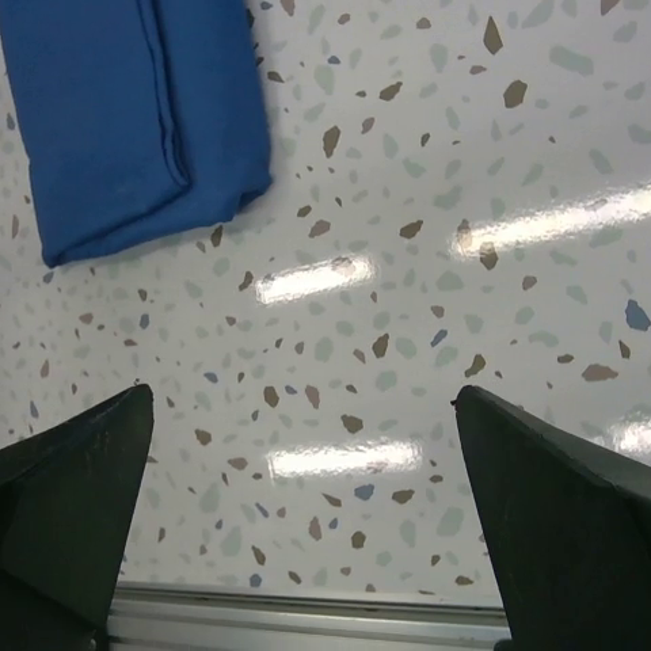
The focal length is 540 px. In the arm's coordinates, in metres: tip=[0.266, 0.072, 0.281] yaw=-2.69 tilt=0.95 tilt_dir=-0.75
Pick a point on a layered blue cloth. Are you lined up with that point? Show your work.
Layered blue cloth: pixel (140, 109)
Spot straight below the gripper: (474, 352)
Error right in the image ≈ -0.265 m
Error up in the image ≈ 0.203 m
Image right, in the arm's axes = (cos(yaw), sin(yaw)) = (cos(-2.69), sin(-2.69)) = (-0.900, -0.436)
Image up, in the arm's axes = (-sin(yaw), cos(yaw)) = (0.436, -0.900)
Move = error right * image right + error up * image up = -0.265 * (-0.900, -0.436) + 0.203 * (0.436, -0.900) = (0.327, -0.067) m
Goal = tip + move = (0.266, 0.072) + (0.327, -0.067) = (0.593, 0.005) m
Length of the move = sqrt(0.327^2 + (-0.067)^2) = 0.334 m
Lined up (within 0.02 m)? 0.334 >= 0.02, so no
